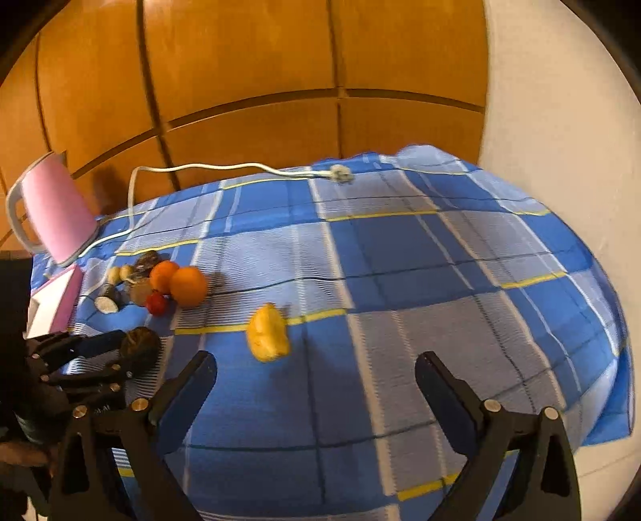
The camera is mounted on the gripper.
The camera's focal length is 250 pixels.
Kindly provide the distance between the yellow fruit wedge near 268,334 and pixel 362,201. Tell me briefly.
Estimated: 25.9 centimetres.
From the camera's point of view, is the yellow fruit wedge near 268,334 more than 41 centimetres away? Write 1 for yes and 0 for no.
0
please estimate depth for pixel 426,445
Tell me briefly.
About 12.6 centimetres.
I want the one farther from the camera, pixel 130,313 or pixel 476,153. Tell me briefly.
Pixel 476,153 lies farther out.
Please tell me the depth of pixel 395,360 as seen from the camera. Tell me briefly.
17.7 centimetres.
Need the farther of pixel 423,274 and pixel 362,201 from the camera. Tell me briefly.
The farther one is pixel 362,201.
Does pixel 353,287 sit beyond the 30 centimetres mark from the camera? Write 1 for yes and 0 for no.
0
